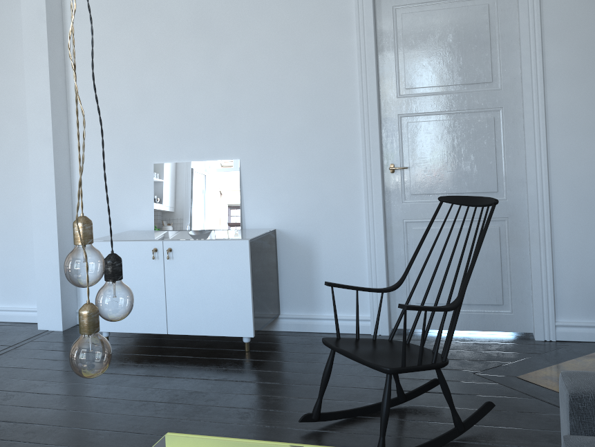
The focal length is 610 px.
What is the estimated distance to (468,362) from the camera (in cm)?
362

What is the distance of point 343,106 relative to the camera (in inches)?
163

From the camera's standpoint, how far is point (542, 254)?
388 cm

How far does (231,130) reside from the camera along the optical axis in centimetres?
439

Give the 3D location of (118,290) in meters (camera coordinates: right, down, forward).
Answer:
(-0.35, 0.13, 1.20)

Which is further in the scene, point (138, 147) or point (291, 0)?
point (138, 147)

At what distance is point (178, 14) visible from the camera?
14.4 feet

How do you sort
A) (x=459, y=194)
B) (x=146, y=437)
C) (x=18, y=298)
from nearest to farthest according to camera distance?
(x=146, y=437) → (x=459, y=194) → (x=18, y=298)

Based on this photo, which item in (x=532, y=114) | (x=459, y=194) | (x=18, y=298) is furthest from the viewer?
(x=18, y=298)

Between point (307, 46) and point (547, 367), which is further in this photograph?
point (307, 46)

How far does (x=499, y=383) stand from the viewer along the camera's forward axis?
330cm

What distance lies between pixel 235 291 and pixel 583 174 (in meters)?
2.30

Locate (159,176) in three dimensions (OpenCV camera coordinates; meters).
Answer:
(-1.04, -0.35, 4.57)

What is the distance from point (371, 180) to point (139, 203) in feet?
5.91

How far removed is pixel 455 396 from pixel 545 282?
46.5 inches

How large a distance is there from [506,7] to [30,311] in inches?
168

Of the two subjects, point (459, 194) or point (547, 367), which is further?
point (459, 194)

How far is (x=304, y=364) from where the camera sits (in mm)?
3738

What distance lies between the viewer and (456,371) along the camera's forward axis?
11.5 feet

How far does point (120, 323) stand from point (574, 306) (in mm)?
2942

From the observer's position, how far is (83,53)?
4.65 m

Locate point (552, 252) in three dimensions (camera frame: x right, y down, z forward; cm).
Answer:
(161, 18, 389)

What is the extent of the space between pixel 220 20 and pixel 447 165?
1.92m
